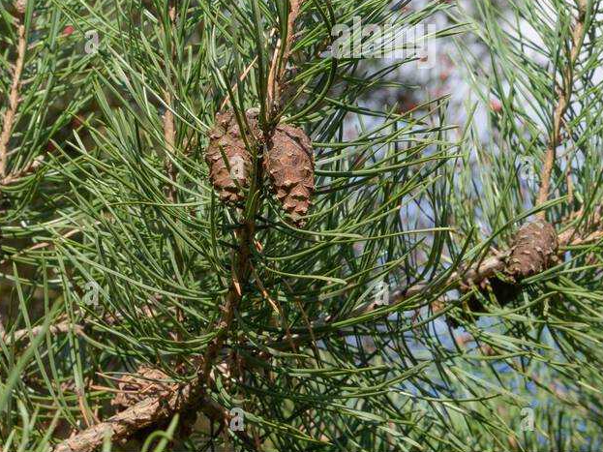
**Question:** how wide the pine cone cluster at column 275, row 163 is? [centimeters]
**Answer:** 4.0

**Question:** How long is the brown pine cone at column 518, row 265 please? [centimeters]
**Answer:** 5.8

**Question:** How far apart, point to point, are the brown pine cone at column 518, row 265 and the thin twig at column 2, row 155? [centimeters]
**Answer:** 22.9

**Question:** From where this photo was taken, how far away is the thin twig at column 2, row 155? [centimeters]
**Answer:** 53.5

